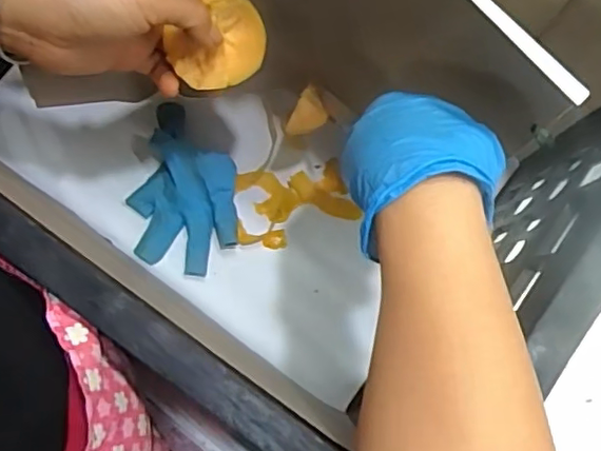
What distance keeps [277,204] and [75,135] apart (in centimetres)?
19.7

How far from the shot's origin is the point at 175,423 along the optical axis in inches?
20.09

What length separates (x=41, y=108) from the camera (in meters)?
0.550

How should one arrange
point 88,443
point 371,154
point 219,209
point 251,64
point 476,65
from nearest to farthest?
point 88,443, point 371,154, point 476,65, point 251,64, point 219,209

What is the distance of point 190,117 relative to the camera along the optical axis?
0.565 metres

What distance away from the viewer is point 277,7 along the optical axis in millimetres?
426

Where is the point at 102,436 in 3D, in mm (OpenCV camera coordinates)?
(-87, 93, 266)

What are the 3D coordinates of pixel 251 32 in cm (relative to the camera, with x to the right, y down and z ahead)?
(-3.1, -12.4, 38.4)

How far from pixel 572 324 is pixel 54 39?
0.988 feet

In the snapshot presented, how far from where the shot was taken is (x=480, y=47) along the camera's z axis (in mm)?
334

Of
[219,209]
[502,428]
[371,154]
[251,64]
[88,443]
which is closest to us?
[502,428]

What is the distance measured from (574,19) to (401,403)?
0.896ft

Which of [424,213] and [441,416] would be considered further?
[424,213]

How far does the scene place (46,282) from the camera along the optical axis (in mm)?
286

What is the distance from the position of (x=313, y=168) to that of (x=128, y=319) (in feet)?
1.018

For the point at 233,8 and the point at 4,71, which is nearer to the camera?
the point at 233,8

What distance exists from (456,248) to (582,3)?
0.206m

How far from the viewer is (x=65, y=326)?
0.286m

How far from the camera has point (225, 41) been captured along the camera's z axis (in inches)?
15.02

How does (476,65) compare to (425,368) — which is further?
(476,65)

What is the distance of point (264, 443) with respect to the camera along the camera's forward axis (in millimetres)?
274

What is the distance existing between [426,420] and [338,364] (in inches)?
11.03

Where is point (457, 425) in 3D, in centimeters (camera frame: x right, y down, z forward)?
(6.0, 7.7, 23.2)
